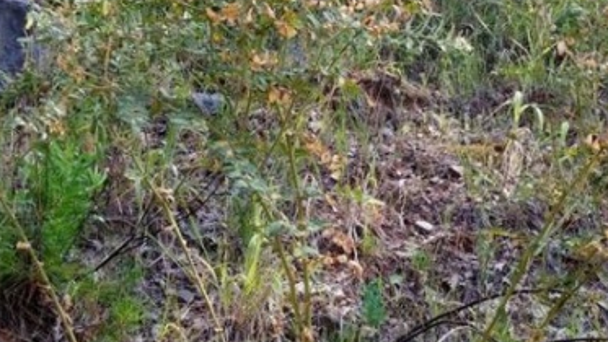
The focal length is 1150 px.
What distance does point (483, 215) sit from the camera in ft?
12.0

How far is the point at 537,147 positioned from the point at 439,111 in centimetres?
54

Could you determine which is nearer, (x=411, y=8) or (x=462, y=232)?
(x=411, y=8)

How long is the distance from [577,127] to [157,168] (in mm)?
1392

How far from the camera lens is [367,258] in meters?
3.45

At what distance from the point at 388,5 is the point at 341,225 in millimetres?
1242

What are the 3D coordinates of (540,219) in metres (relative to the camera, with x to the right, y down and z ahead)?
(0.77, 0.16, 3.70)

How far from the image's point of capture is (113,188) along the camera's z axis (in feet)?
11.5

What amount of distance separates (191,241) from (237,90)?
1.14 m

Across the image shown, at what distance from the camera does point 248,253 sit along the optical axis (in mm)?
3149

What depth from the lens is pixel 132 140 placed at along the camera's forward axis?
3.08 metres

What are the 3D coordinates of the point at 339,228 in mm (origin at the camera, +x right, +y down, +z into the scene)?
(108, 173, 3442)

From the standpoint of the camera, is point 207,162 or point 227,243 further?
point 227,243

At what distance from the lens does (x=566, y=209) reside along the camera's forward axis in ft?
9.49

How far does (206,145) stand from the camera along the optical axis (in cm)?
238

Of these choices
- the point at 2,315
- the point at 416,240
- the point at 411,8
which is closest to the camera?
the point at 411,8

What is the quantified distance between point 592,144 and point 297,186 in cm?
61

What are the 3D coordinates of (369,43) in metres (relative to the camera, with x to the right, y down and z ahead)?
(0.13, -0.26, 2.34)

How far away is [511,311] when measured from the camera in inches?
129

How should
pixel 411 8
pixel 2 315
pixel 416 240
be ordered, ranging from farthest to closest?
pixel 416 240 → pixel 2 315 → pixel 411 8

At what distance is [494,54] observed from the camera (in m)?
4.65

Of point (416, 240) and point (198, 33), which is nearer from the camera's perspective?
point (198, 33)

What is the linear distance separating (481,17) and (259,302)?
82.8 inches
